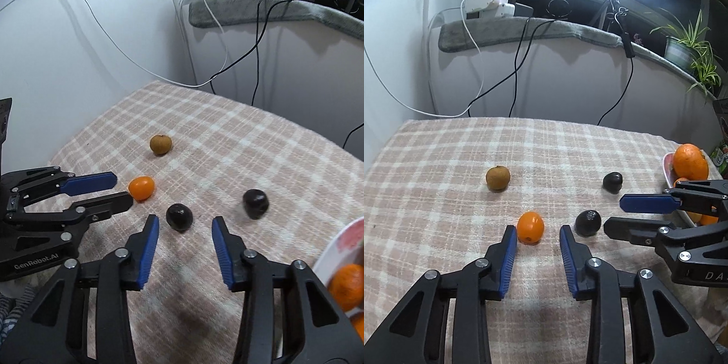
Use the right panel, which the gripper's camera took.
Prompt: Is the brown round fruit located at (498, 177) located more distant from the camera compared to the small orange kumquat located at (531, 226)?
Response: yes

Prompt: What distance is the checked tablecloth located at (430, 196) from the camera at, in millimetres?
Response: That's 159 millimetres.

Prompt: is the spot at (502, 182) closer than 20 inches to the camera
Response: yes

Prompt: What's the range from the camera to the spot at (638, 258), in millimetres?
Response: Close to 147 millimetres.

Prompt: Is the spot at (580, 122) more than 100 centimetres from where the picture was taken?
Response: no

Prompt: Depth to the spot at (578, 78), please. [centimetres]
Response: Roughly 37.1 centimetres from the viewpoint.

